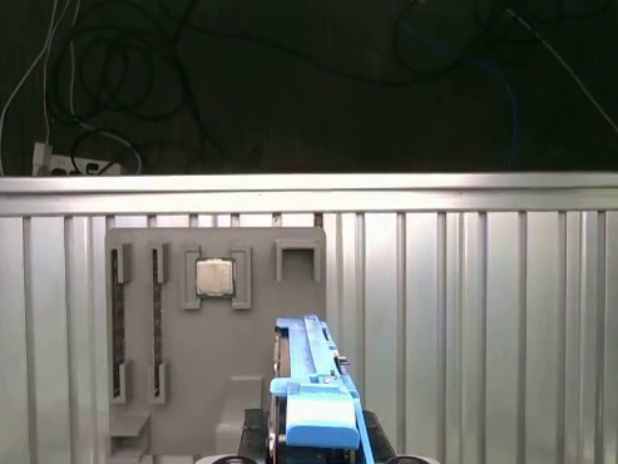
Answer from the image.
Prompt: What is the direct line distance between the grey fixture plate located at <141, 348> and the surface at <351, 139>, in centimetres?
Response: 97.3 centimetres

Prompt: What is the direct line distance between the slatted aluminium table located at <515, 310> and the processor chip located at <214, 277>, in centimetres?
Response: 29.5 centimetres

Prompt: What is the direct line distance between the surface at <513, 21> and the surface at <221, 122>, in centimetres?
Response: 82.5 centimetres

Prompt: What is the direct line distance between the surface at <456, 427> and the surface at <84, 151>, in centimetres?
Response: 115.7 centimetres

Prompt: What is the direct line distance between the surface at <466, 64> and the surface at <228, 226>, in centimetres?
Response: 109.9 centimetres

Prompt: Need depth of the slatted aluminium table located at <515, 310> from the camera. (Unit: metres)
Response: 0.493 metres

